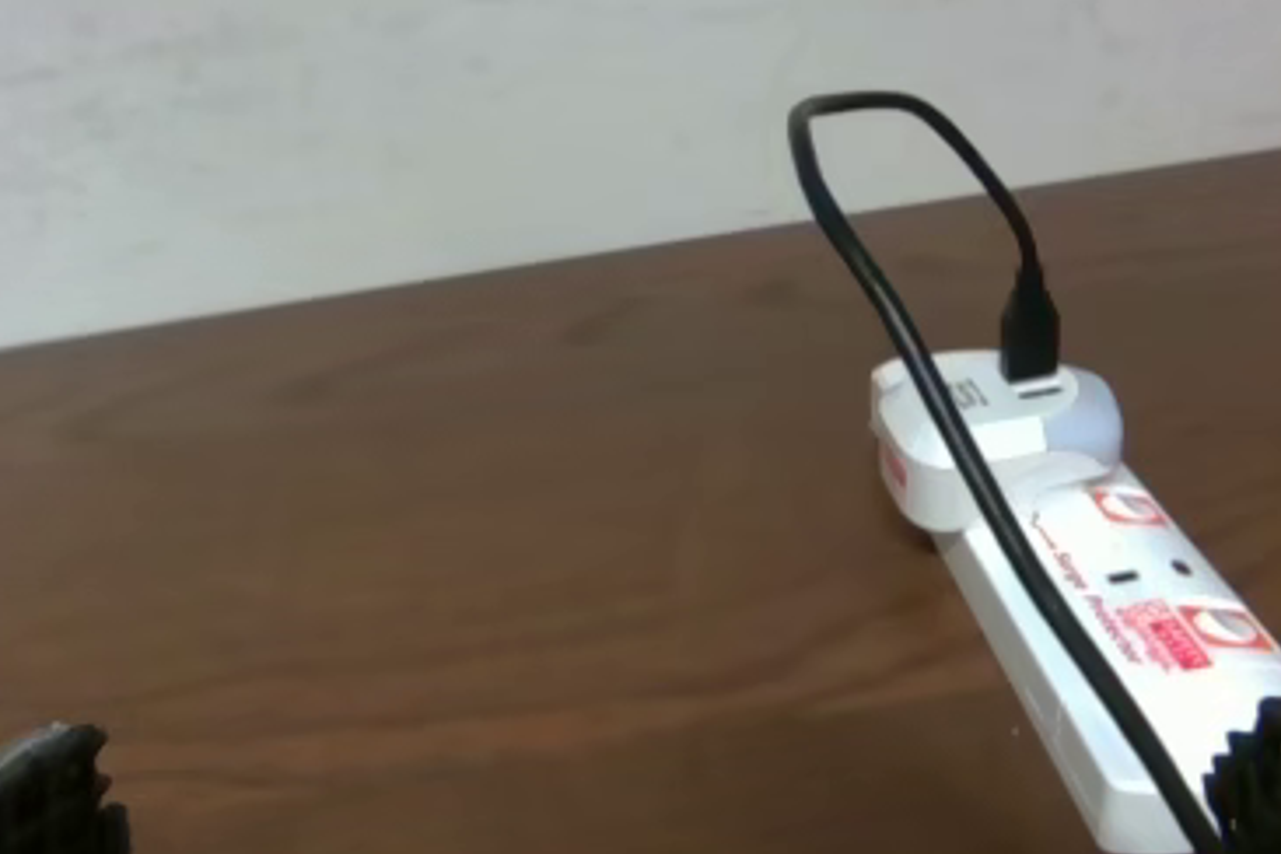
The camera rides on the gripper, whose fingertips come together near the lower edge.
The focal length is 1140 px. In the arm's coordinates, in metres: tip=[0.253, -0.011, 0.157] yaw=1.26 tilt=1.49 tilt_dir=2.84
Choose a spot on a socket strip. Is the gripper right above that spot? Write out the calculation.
Socket strip: pixel (1107, 610)
Going straight down, the gripper lands: below the picture
Offset right in the picture ≈ 0.106 m
Offset up in the picture ≈ 0.171 m
Picture right, in the arm's axes = (cos(yaw), sin(yaw)) = (cos(1.26), sin(1.26)) = (0.306, 0.952)
Picture up, in the arm's axes = (-sin(yaw), cos(yaw)) = (-0.952, 0.306)
Move = offset right × picture right + offset up × picture up = 0.106 × (0.306, 0.952) + 0.171 × (-0.952, 0.306) = (-0.130, 0.153) m
Goal = tip + move = (0.253, -0.011) + (-0.130, 0.153) = (0.123, 0.142) m
Distance to move = √((-0.130)² + 0.153²) = 0.201 m
Lined up (within 0.02 m)? 0.201 ≥ 0.02, so no
